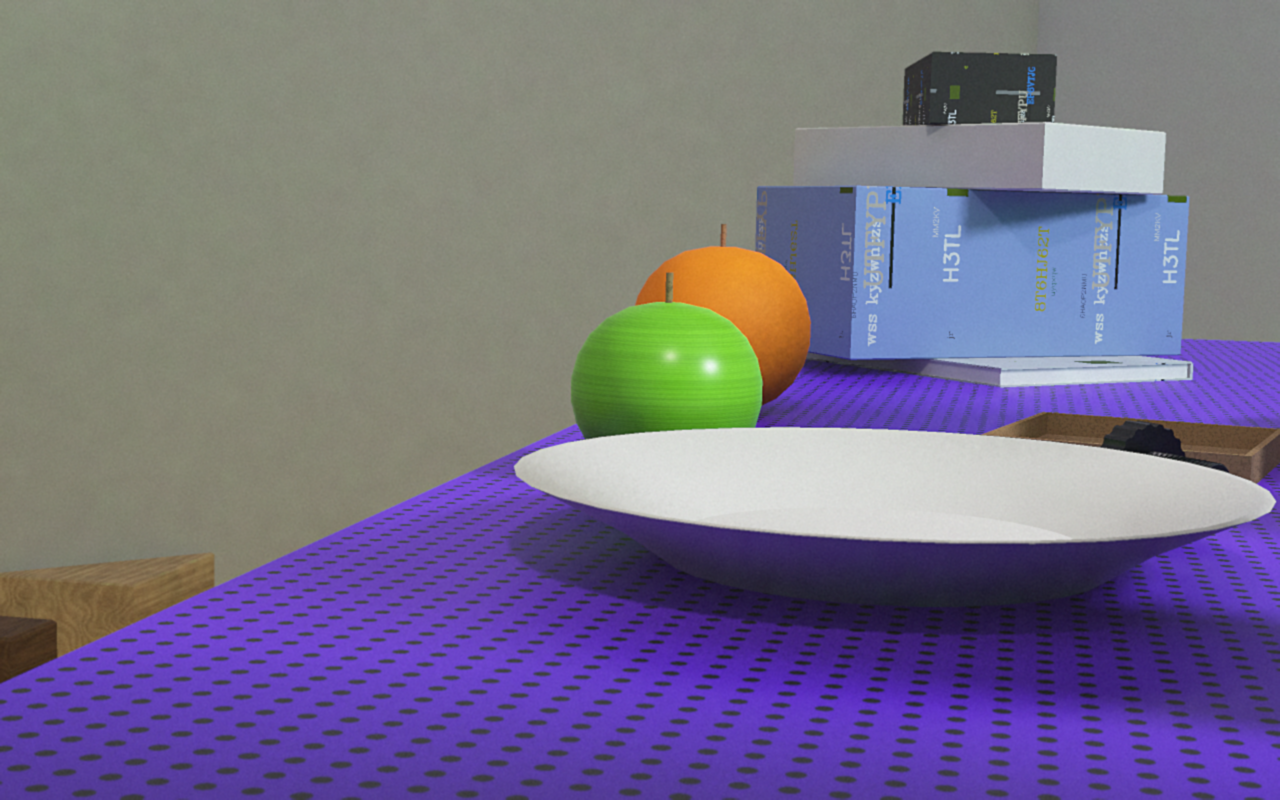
The plate at (x=892, y=504) sits 53 centimeters from the camera.
The straight-line distance between the plate at (x=892, y=504) and the box at (x=983, y=157) is 50 centimeters.
The estimated depth of the box at (x=983, y=157) from the camera is 99 centimeters.
Measured from the camera, pixel (x=126, y=12) is 346 centimeters away.
Of pixel (x=895, y=363) and pixel (x=618, y=404), the shallower in depth is pixel (x=618, y=404).
Relative to the camera, pixel (x=1026, y=584) sits at a depth of 41 centimeters.
The vector from pixel (x=1026, y=584) to pixel (x=895, y=363) has a length of 63 centimeters.
The front-to-back separation from pixel (x=595, y=475) back to pixel (x=985, y=256) is 51 centimeters.
